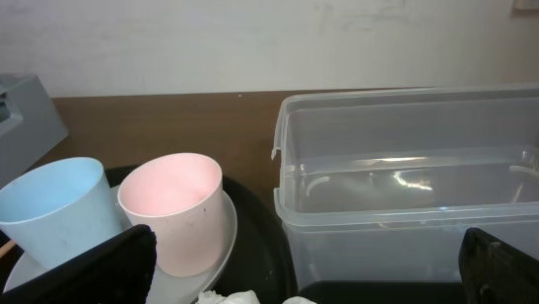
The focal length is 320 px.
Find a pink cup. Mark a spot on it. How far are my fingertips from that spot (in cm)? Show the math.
Where the fingertips would meet: at (304, 243), depth ≈ 9.5 cm
Pink cup: at (171, 190), depth ≈ 28.5 cm
Ahead = object depth - fingertip depth = 28.5 - 9.5 = 19.0 cm
Right of the fingertips ≈ -11.9 cm
Down from the fingertips ≈ 2.4 cm
Total distance = sqrt(ahead^2 + right^2 + down^2) = sqrt(19.0^2 + (-11.9)^2 + 2.4^2) = 22.5 cm
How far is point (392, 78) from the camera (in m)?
0.62
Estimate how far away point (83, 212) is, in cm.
24.5
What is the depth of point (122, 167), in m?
0.39
